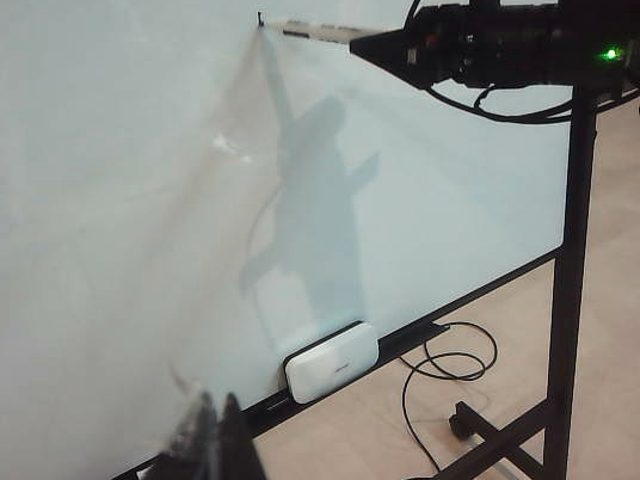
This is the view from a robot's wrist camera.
how wide is the white box near (330, 360), more than 0.2 m?
[a] No [b] Yes
a
Figure out the length of the white box near (330, 360).
[a] 0.245 m [b] 0.132 m
b
